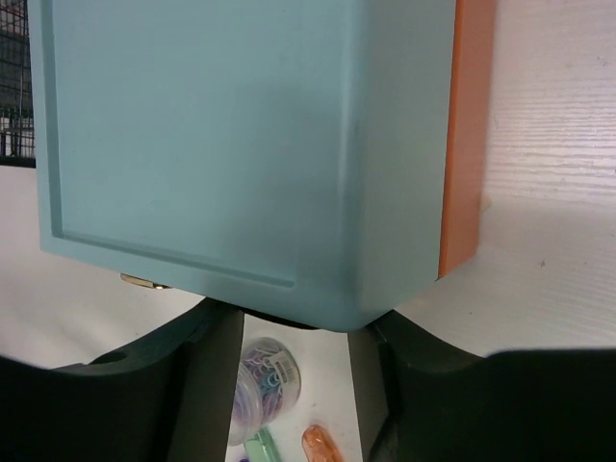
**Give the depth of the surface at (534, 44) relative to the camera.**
Roughly 18.4 cm from the viewpoint.

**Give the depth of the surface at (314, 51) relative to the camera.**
Roughly 8.7 cm from the viewpoint.

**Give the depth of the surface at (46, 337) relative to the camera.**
Roughly 54.3 cm from the viewpoint.

